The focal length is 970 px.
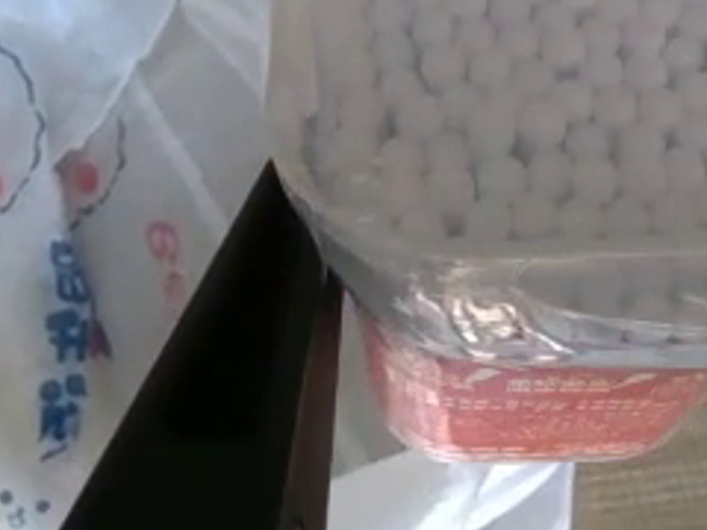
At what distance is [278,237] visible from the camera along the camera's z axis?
0.10m

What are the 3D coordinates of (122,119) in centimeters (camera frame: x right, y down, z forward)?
(-9.1, -5.9, 39.0)

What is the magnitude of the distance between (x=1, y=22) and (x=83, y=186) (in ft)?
0.24

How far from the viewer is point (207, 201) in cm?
37.1

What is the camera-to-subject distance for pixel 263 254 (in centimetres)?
9.9

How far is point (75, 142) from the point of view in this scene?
39.8 cm

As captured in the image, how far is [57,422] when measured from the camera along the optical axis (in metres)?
0.41

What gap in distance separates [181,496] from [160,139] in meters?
0.32

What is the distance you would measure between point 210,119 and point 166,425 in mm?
288

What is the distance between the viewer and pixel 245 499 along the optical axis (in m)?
0.08

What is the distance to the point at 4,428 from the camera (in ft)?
1.30

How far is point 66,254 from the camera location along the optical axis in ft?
1.35

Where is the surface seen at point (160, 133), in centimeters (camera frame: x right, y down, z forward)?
(-7.4, -5.2, 37.9)

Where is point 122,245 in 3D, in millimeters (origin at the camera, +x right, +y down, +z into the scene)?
(-93, -9, 405)

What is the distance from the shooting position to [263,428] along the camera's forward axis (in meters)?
0.08

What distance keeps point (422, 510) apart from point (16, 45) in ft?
0.87
